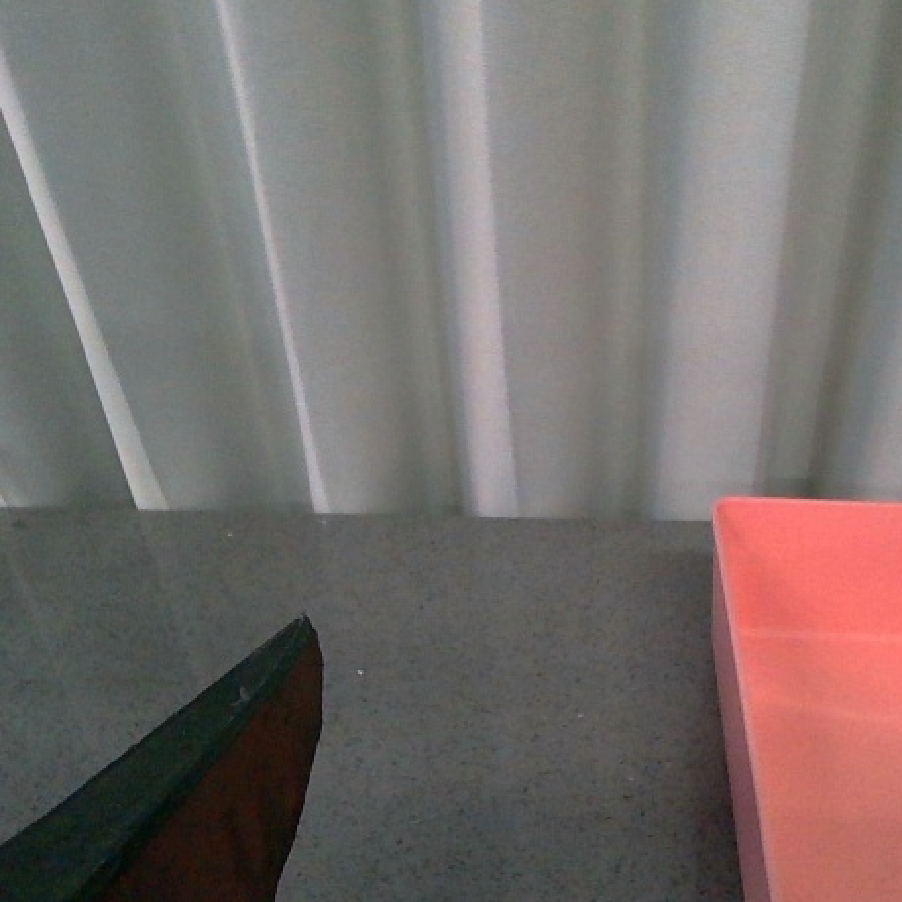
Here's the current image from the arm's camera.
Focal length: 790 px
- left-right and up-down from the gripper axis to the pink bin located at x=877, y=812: Right 15.7 cm, down 30.0 cm.
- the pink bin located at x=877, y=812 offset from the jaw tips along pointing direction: 18.8 cm.
